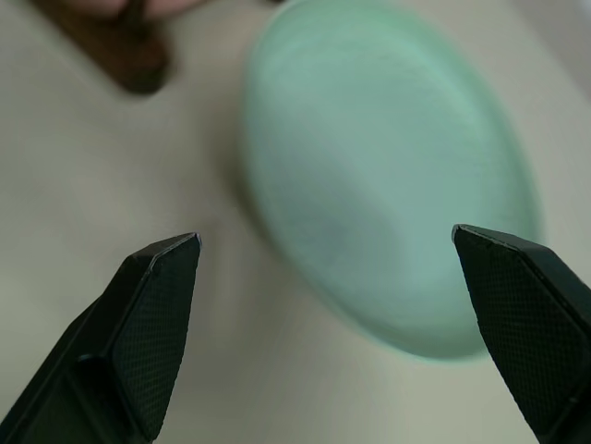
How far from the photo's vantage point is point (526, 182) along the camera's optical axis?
0.764ft

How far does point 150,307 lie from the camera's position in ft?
0.23

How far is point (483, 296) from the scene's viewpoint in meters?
0.09

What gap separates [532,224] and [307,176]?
15.4cm

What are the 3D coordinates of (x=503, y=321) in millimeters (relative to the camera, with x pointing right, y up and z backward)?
(46, -22, -79)

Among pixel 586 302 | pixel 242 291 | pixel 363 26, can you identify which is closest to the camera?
pixel 586 302

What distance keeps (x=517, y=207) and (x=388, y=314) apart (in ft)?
0.43

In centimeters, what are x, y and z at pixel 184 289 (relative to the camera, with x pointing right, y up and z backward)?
(-2.6, -1.7, -8.8)

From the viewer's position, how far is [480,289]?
3.50 inches

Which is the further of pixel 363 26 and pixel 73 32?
pixel 363 26

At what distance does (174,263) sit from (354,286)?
9.0cm

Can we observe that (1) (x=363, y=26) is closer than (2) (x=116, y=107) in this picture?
No

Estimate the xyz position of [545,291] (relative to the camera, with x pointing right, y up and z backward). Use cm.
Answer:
(4.6, -1.3, -6.5)

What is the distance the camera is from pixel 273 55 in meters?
0.17

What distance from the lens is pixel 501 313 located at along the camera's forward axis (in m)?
0.08

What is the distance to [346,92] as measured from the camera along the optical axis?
0.626ft

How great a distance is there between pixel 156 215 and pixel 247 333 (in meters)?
0.05

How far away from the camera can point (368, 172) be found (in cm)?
18.5

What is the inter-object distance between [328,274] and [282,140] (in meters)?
0.06

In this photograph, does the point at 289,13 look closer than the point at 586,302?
No

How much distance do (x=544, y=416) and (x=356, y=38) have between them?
0.618 ft

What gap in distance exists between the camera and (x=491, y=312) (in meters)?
0.08

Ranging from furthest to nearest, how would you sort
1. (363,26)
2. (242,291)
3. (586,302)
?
(363,26) → (242,291) → (586,302)
